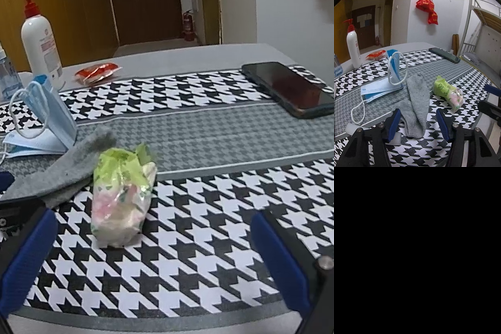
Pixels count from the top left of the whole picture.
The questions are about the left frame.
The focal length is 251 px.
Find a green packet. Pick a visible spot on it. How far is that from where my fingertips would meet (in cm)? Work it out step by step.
Where the fingertips would meet: pixel (154, 208), depth ≈ 12.9 cm
Green packet: pixel (122, 201), depth ≈ 16.3 cm
Ahead = object depth - fingertip depth = 16.3 - 12.9 = 3.4 cm
Right of the fingertips ≈ -2.1 cm
Down from the fingertips ≈ 0.5 cm
Distance = √(ahead² + right² + down²) = √(3.4² + (-2.1)² + 0.5²) = 4.0 cm
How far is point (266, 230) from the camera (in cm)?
9.3
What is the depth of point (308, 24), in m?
1.106
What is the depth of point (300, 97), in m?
0.275
